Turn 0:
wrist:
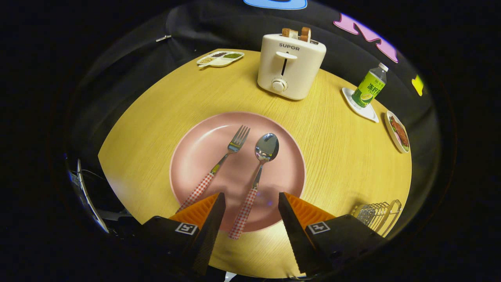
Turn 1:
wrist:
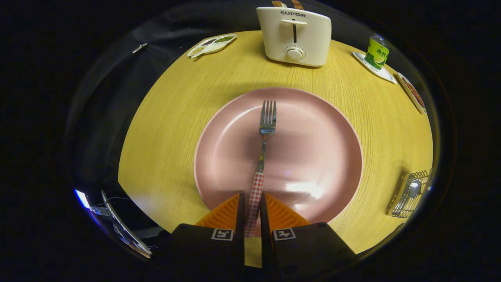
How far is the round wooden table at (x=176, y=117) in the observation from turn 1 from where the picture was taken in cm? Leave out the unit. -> 21.1
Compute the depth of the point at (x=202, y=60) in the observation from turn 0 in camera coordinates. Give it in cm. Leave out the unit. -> 37.1
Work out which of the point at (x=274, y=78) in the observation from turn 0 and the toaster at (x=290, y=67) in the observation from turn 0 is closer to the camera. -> toaster at (x=290, y=67) in the observation from turn 0
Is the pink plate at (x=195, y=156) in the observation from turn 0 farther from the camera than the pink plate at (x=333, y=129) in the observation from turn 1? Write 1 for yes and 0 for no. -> 1
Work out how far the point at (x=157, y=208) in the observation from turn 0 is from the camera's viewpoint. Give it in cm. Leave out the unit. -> 14.9
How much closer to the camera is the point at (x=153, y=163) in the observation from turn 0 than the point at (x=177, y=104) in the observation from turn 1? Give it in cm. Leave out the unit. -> 3.6
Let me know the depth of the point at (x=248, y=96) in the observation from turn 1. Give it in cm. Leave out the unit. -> 15.9
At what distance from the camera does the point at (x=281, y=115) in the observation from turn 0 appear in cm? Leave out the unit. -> 25.4
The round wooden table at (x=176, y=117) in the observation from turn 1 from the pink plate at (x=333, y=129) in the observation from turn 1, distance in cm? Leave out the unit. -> 26.6
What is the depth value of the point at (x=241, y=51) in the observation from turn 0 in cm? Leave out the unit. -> 45.0
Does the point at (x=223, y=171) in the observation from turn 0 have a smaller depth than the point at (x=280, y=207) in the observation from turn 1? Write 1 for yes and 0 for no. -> 0
